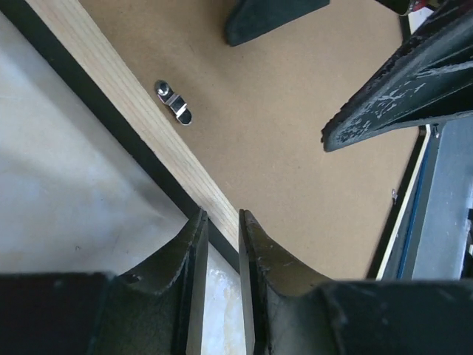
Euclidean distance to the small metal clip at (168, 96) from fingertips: 61 mm
